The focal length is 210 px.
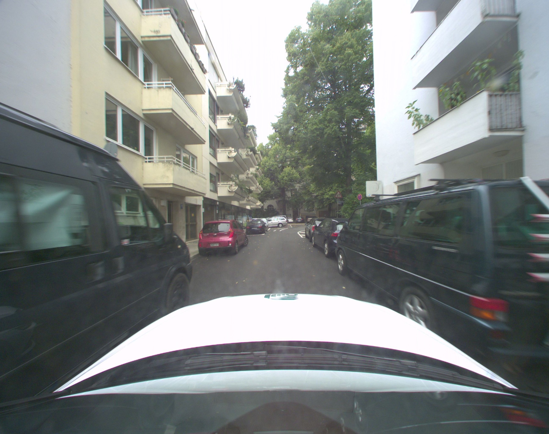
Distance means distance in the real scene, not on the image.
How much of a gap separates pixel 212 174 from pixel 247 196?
5851 millimetres

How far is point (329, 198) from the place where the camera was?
42.6 meters

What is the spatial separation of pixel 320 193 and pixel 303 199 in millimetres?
5840

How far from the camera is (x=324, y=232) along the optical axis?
768 centimetres

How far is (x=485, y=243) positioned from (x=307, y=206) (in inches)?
1625

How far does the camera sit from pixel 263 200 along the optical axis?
49.2 m

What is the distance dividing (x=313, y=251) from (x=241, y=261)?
306cm

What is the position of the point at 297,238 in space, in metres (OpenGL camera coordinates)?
(1.26, -1.52, -13.81)

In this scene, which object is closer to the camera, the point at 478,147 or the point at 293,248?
the point at 478,147

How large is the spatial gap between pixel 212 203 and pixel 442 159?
13.9 metres

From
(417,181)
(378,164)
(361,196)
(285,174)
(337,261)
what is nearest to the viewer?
(337,261)

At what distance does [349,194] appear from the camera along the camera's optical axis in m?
16.9

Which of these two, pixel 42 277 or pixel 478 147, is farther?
pixel 478 147

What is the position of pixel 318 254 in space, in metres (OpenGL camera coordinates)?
(1.53, -1.46, -7.79)

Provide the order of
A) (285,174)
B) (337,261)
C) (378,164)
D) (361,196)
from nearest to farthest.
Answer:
(337,261) < (378,164) < (361,196) < (285,174)

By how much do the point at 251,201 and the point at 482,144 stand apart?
897 inches

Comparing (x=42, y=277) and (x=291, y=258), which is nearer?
(x=42, y=277)

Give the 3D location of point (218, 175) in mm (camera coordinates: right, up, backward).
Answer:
(-5302, 3513, -18043)

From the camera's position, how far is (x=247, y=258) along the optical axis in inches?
310

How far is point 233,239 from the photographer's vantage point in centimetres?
857

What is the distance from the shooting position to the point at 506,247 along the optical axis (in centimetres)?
182

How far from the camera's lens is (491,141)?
517cm

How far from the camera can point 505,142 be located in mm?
5156
